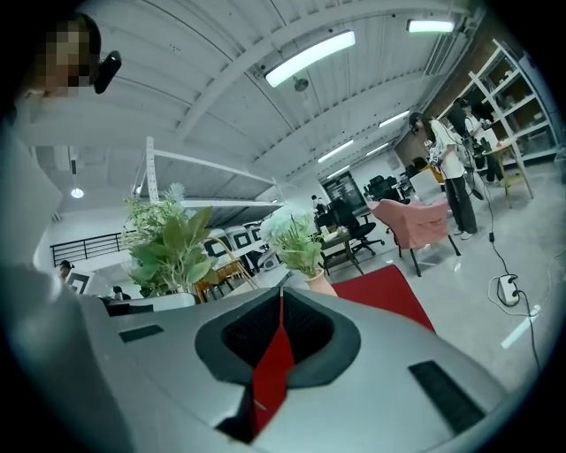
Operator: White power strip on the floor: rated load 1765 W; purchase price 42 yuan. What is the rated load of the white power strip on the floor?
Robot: 1765 W
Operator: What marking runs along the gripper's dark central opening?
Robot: A bright red strip runs down the middle of the dark opening.
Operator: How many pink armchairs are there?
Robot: One pink armchair
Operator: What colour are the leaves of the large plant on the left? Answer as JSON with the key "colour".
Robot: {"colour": "green"}
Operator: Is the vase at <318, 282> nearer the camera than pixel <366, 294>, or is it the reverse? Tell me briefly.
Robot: The vase at <318, 282>, by the look of it.
